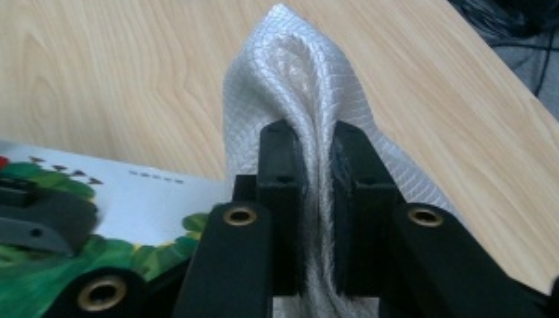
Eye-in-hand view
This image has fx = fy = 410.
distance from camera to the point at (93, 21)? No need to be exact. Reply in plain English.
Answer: The camera is 39 cm from the point at (93, 21).
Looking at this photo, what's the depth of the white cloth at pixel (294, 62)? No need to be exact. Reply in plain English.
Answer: Depth: 12 cm.
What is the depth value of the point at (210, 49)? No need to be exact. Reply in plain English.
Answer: It's roughly 40 cm from the lens.
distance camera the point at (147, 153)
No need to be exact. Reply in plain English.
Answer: Depth: 33 cm.
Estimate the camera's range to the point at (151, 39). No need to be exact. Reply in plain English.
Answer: Somewhere near 39 cm.
